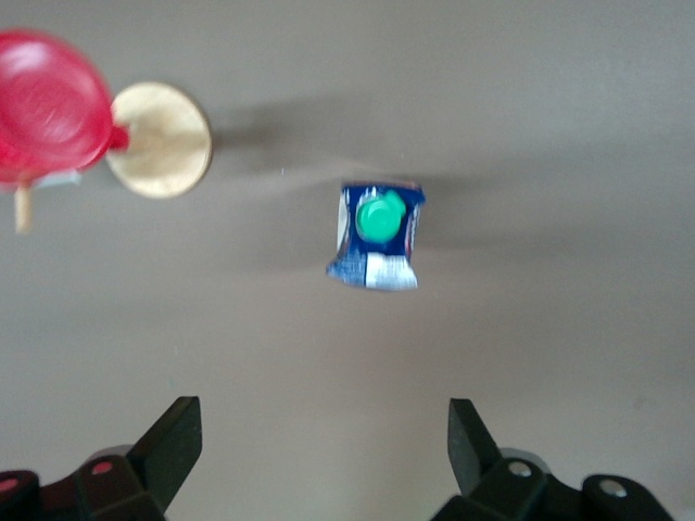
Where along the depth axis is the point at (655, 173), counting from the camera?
0.479 m
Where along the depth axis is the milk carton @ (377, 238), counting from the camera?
0.305 m
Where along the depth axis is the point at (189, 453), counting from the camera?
0.143 m
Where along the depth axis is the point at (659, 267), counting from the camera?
0.506 m
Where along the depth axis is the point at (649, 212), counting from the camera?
0.490 m
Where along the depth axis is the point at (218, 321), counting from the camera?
0.545 m
